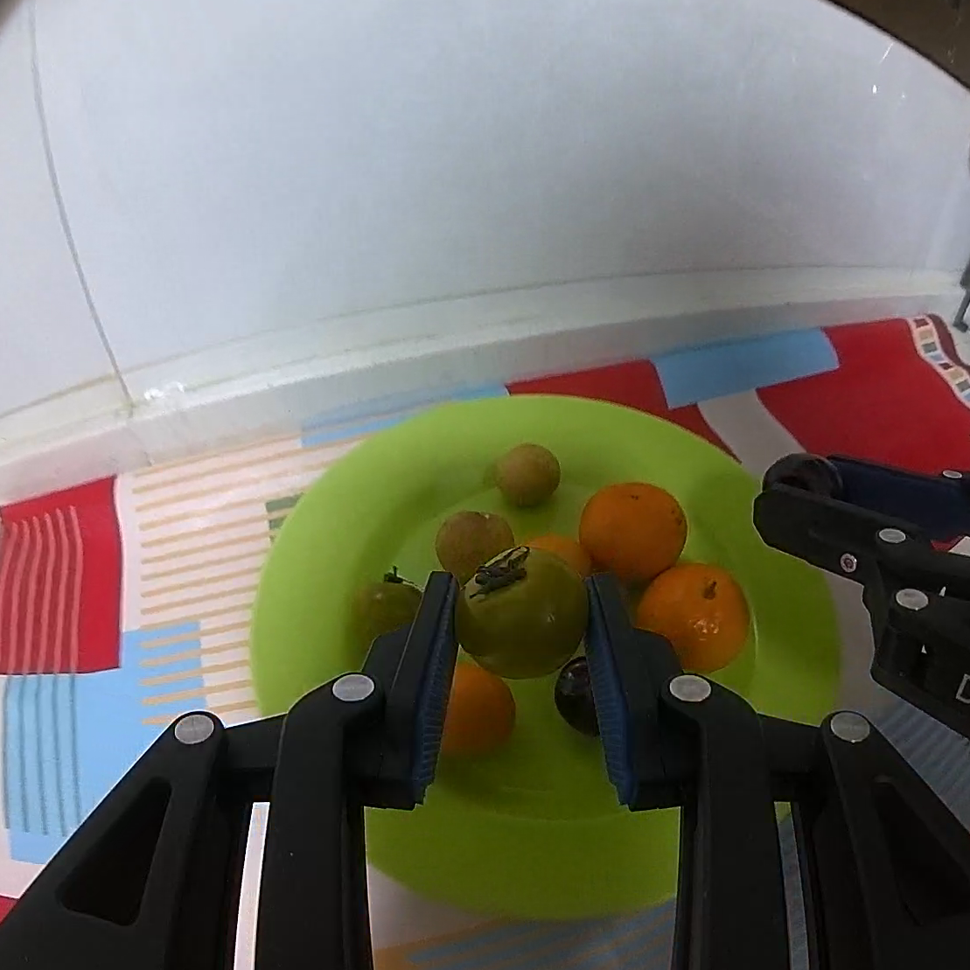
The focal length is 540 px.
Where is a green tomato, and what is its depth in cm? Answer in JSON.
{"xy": [523, 617], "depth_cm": 10.5}
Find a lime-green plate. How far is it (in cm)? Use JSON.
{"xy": [781, 645], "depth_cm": 17.7}
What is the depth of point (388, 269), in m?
0.227
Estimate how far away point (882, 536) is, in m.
0.100
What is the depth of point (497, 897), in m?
0.111
